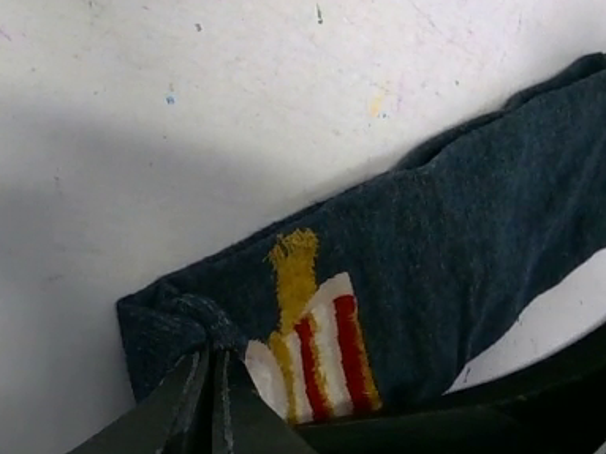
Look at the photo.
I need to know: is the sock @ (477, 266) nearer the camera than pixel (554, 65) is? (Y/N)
Y
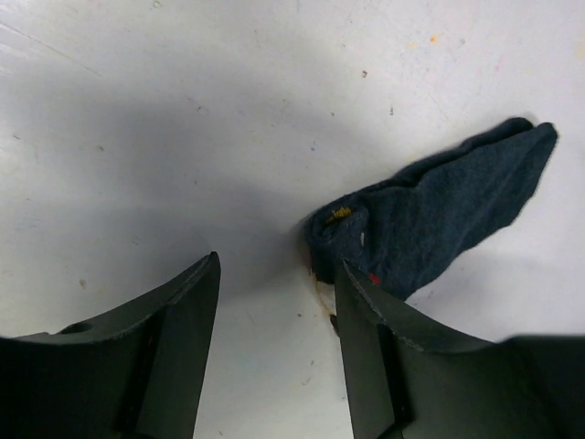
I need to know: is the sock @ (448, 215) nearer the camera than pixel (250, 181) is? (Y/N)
N
